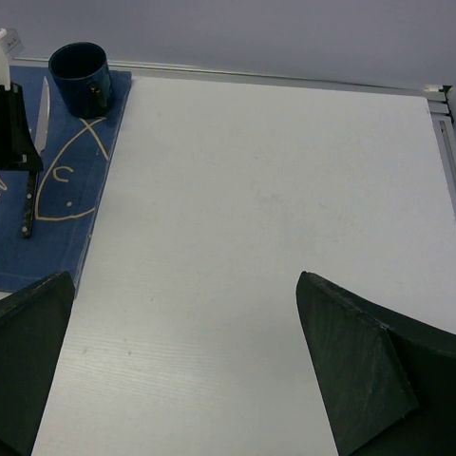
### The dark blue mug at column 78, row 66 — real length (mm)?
about 113 millimetres

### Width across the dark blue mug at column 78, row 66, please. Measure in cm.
about 8.0 centimetres

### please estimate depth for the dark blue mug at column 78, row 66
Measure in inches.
about 23.7 inches

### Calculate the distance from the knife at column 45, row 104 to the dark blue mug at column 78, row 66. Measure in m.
about 0.106 metres

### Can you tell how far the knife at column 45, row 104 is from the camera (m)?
about 0.540 metres

